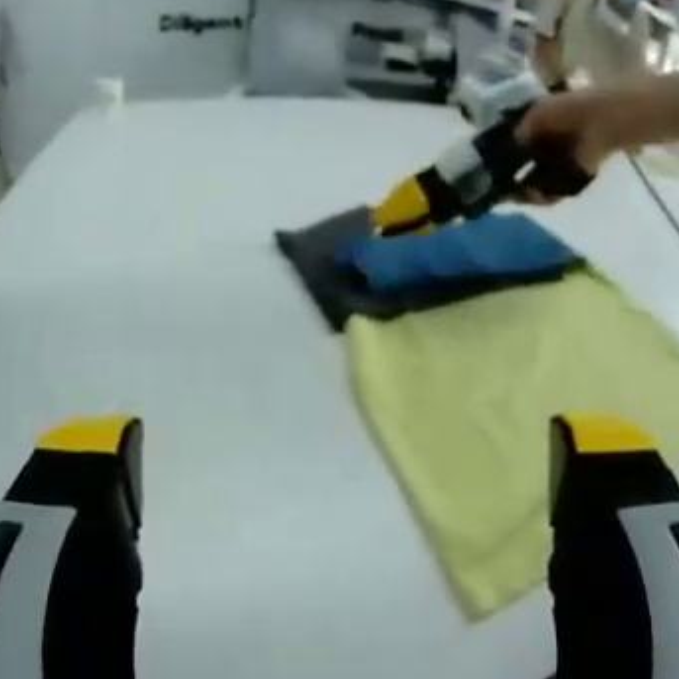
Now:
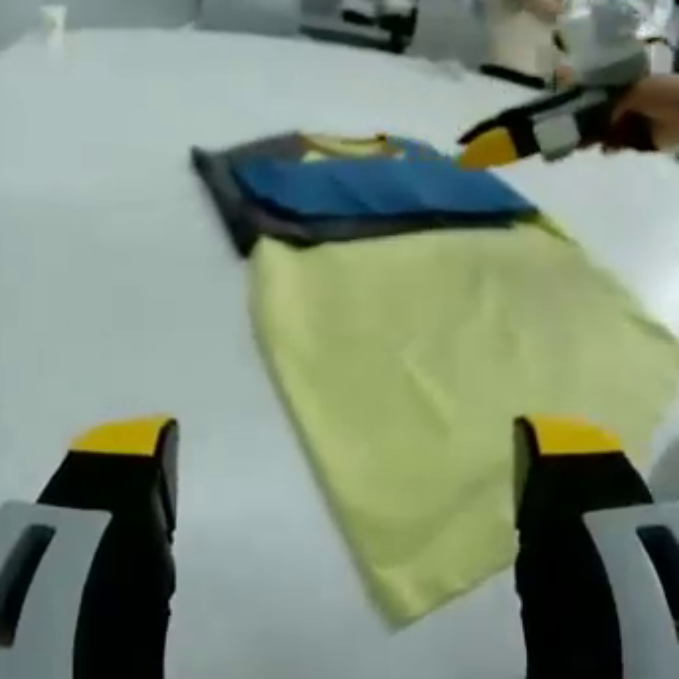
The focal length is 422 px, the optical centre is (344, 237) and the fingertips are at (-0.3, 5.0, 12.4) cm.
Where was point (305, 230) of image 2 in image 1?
[387, 303]
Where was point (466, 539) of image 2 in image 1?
[527, 547]
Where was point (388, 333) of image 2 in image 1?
[462, 388]
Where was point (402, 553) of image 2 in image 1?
[478, 558]
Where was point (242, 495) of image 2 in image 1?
[340, 531]
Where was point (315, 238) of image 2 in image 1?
[396, 310]
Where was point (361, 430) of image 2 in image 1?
[441, 471]
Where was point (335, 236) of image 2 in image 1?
[413, 307]
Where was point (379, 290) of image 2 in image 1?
[452, 351]
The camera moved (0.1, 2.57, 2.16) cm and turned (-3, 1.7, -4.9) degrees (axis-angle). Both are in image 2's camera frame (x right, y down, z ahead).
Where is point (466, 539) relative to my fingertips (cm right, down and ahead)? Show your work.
In image 1: (527, 547)
Lens distortion: too large to triangulate
Depth by eye ~ 16.6 cm
Right of the camera ~ 6.2 cm
Down from the camera ~ 15.3 cm
From the fingertips = (right, down, depth) - fingertips = (6.2, 15.3, 16.6) - (-0.3, 5.0, 12.4) = (6.5, 10.3, 4.2) cm
Would closing now pinch that exact spot? no
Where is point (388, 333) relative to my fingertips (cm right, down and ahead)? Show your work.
In image 1: (462, 388)
Lens distortion: too large to triangulate
Depth by eye ~ 29.0 cm
Right of the camera ~ 3.1 cm
Down from the camera ~ 6.8 cm
From the fingertips = (right, down, depth) - fingertips = (3.1, 6.8, 29.0) - (-0.3, 5.0, 12.4) = (3.4, 1.8, 16.6) cm
Would closing now pinch that exact spot? no
